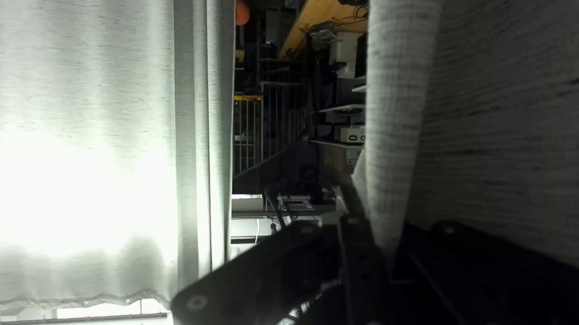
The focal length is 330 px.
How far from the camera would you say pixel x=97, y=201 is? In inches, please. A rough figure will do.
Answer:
Approximately 48 inches.
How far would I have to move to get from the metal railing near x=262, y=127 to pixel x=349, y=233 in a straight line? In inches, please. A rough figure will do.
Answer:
Approximately 182 inches.
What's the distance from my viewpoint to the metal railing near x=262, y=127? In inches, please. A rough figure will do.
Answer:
Approximately 185 inches.
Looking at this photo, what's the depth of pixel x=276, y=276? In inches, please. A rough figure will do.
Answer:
Approximately 4 inches.
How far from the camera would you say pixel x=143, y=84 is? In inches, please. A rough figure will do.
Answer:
Approximately 47 inches.
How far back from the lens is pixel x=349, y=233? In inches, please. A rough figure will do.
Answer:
Approximately 5 inches.
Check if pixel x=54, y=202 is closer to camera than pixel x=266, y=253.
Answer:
No.
